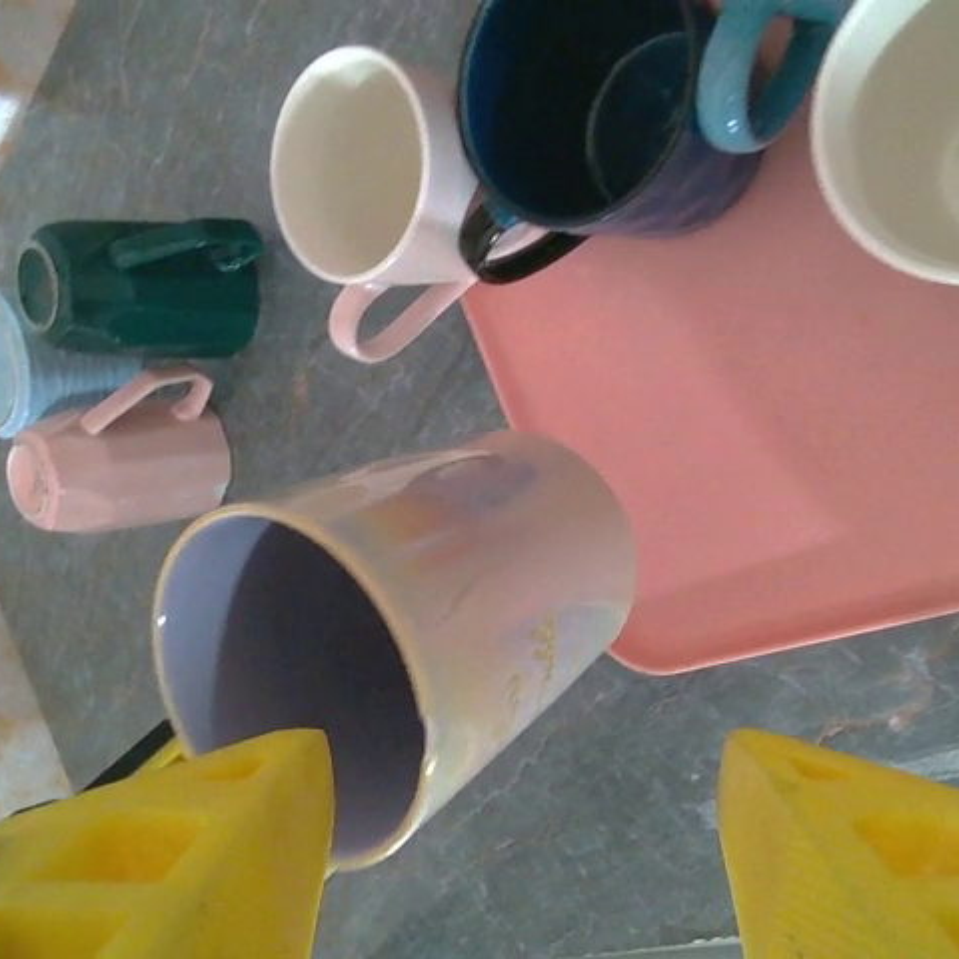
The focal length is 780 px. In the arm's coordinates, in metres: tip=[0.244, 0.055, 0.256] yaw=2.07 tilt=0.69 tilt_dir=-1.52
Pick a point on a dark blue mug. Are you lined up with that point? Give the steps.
Dark blue mug: pixel (584, 140)
Spot straight below the gripper: (919, 478)
Offset right in the picture ≈ -0.133 m
Offset up in the picture ≈ 0.132 m
Picture right, in the arm's axes = (cos(yaw), sin(yaw)) = (cos(2.07), sin(2.07)) = (-0.479, 0.878)
Picture up, in the arm's axes = (-sin(yaw), cos(yaw)) = (-0.878, -0.479)
Move = offset right × picture right + offset up × picture up = -0.133 × (-0.479, 0.878) + 0.132 × (-0.878, -0.479) = (-0.052, -0.180) m
Goal = tip + move = (0.244, 0.055) + (-0.052, -0.180) = (0.192, -0.125) m
Distance to move = √((-0.052)² + (-0.180)²) = 0.187 m
Lined up (within 0.02 m)? 0.187 ≥ 0.02, so no
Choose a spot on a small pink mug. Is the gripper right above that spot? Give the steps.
Small pink mug: pixel (122, 464)
Spot straight below the gripper: (919, 478)
Offset right in the picture ≈ -0.418 m
Offset up in the picture ≈ -0.024 m
Picture right, in the arm's axes = (cos(yaw), sin(yaw)) = (cos(2.07), sin(2.07)) = (-0.479, 0.878)
Picture up, in the arm's axes = (-sin(yaw), cos(yaw)) = (-0.878, -0.479)
Move = offset right × picture right + offset up × picture up = -0.418 × (-0.479, 0.878) + (-0.024) × (-0.878, -0.479) = (0.221, -0.356) m
Goal = tip + move = (0.244, 0.055) + (0.221, -0.356) = (0.465, -0.301) m
Distance to move = √(0.221² + (-0.356)²) = 0.419 m
Lined up (within 0.02 m)? 0.419 ≥ 0.02, so no
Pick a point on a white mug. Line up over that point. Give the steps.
White mug: pixel (370, 174)
Spot straight below the gripper: (919, 478)
Offset right in the picture ≈ -0.190 m
Offset up in the picture ≈ 0.114 m
Picture right, in the arm's axes = (cos(yaw), sin(yaw)) = (cos(2.07), sin(2.07)) = (-0.479, 0.878)
Picture up, in the arm's axes = (-sin(yaw), cos(yaw)) = (-0.878, -0.479)
Move = offset right × picture right + offset up × picture up = -0.190 × (-0.479, 0.878) + 0.114 × (-0.878, -0.479) = (-0.009, -0.221) m
Goal = tip + move = (0.244, 0.055) + (-0.009, -0.221) = (0.235, -0.166) m
Distance to move = √((-0.009)² + (-0.221)²) = 0.221 m
Lined up already (within 0.02 m)? 0.221 ≥ 0.02, so no
